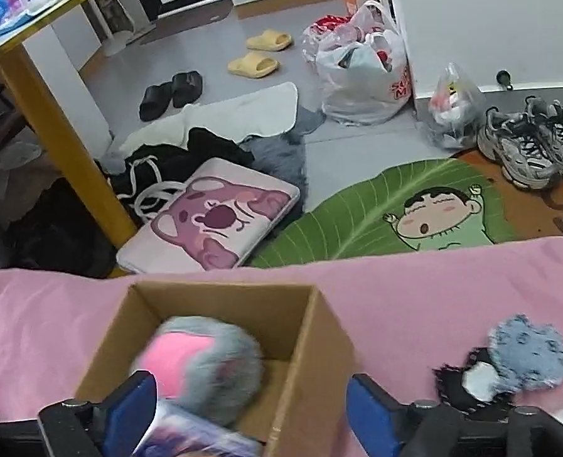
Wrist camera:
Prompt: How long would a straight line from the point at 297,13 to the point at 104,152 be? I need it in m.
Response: 1.18

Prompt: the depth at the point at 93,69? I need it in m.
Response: 2.47

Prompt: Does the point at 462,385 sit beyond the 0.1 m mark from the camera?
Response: yes

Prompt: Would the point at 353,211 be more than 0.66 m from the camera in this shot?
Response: yes

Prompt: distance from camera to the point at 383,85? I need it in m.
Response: 1.23

